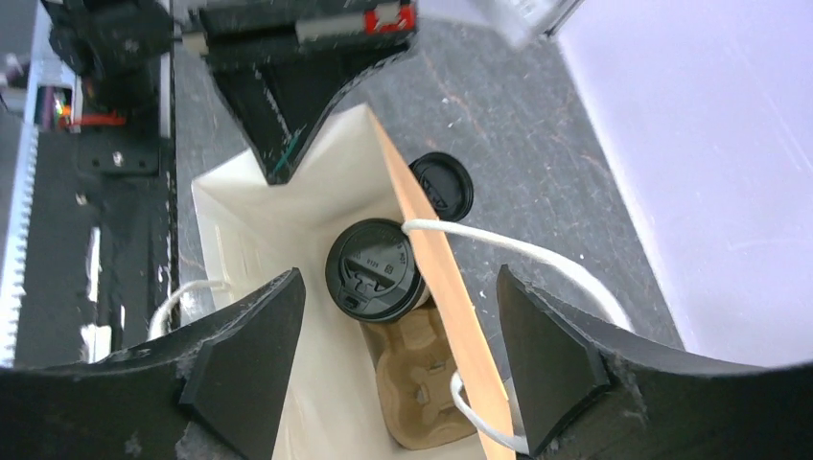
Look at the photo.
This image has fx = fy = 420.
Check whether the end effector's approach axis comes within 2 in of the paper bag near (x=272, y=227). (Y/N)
N
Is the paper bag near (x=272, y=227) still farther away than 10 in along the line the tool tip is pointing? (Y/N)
N
